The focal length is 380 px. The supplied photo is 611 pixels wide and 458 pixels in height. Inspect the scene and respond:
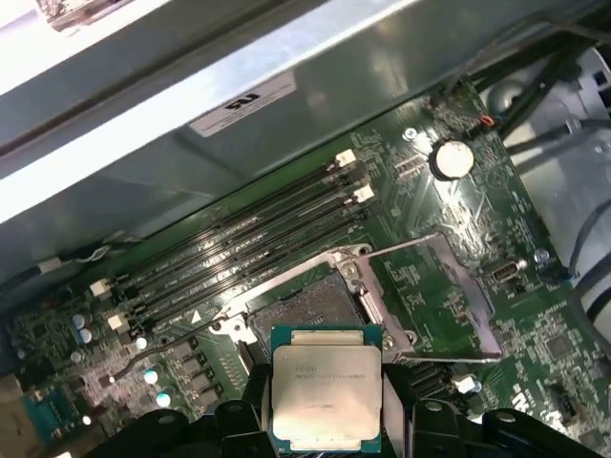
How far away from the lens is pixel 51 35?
0.228 meters

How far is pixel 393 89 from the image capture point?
0.571 feet

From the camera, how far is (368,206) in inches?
8.40

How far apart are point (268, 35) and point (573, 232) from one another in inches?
9.25

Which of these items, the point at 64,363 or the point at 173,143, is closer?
the point at 173,143

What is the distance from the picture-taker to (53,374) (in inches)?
8.70

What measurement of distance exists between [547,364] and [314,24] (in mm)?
234

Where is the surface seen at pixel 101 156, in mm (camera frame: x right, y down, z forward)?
(-35, -14, 65)

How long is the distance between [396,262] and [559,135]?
0.412 feet

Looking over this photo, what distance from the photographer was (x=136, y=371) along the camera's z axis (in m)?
0.222

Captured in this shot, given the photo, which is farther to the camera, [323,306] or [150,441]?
[323,306]

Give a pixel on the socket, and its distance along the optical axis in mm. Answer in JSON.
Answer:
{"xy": [305, 304], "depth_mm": 213}

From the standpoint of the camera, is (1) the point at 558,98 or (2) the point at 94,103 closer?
(2) the point at 94,103

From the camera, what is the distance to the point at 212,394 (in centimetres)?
21.5

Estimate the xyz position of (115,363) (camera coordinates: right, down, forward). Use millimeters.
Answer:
(-112, 76, 222)

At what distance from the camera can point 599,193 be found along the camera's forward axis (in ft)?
0.733

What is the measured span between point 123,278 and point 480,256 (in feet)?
0.666

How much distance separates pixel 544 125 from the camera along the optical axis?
22.4 centimetres

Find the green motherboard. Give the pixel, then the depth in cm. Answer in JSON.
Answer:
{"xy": [450, 278], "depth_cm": 21.5}
